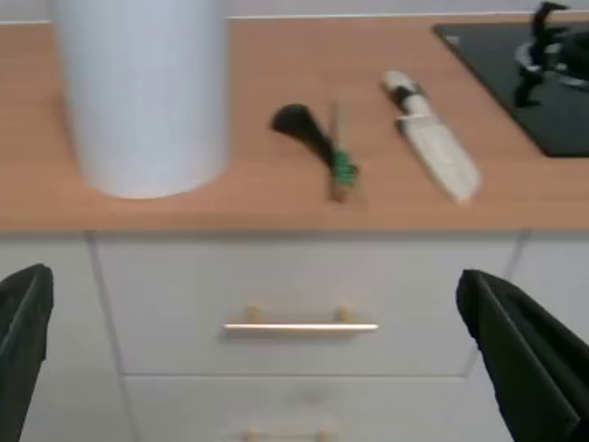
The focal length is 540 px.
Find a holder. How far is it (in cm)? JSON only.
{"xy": [139, 91], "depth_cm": 40.6}
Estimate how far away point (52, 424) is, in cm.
72.3
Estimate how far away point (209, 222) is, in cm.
45.9
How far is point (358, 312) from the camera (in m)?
0.553
